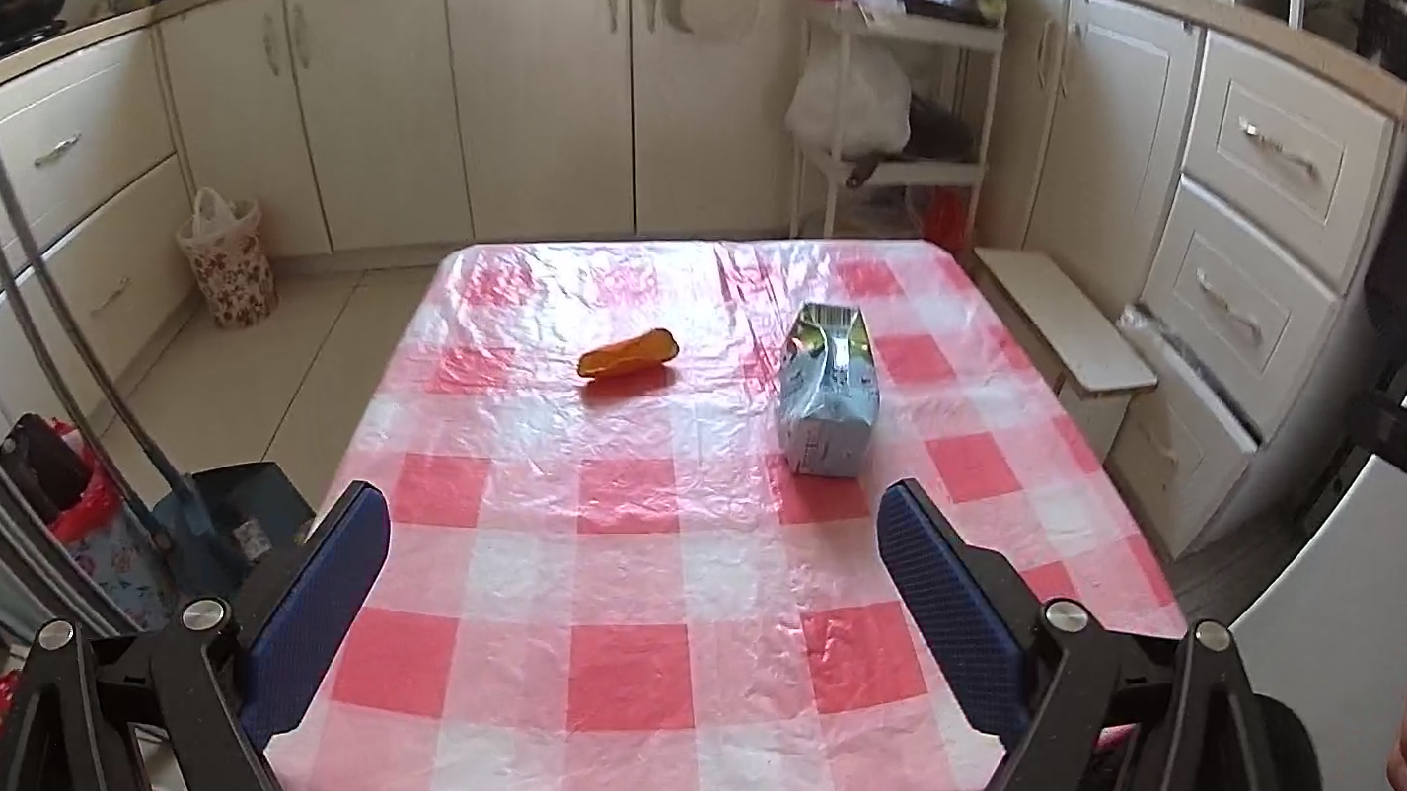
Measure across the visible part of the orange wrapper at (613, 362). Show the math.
Physical size ≈ 7.2 cm
Endpoints: (579, 375), (676, 341)
Apparent size = √((676 - 579)² + (375 - 341)²) = 103 px
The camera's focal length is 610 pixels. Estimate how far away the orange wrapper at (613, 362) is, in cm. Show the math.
Distance from the camera = focal length × physical size / apparent size = 610 × 7.2 / 103 = 42.6 cm
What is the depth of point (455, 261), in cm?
55.8
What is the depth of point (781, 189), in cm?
128.4
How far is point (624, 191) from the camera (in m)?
1.31
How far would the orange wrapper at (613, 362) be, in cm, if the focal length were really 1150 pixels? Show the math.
Distance from the camera = focal length × physical size / apparent size = 1150 × 7.2 / 103 = 80.4 cm
